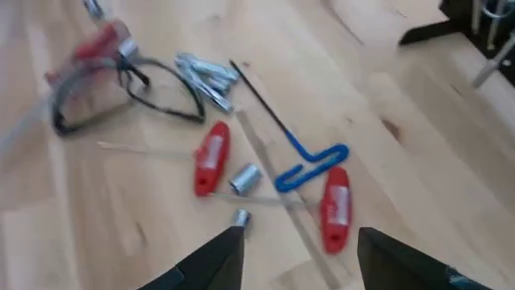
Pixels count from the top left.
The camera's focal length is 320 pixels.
In image terms, which way, left or right, should the gripper shift to go from the metal shaft near (510, 45) over to the blue-handled hex key near (286, 183)?
=> Left
Which of the blue-handled hex key near (286, 183) or the metal shaft near (510, 45) has the larger y coordinate if y increases upward in the image?
=> The metal shaft
If a person looks straight into the lens, is the metal shaft near (510, 45) on their left side relative to the blue-handled hex key near (286, 183)?
=> Yes
If objects were handed over in order from the top of the image to the bottom, which of the metal shaft near (510, 45) or the blue-handled hex key near (286, 183) would be handed over first?
=> The metal shaft
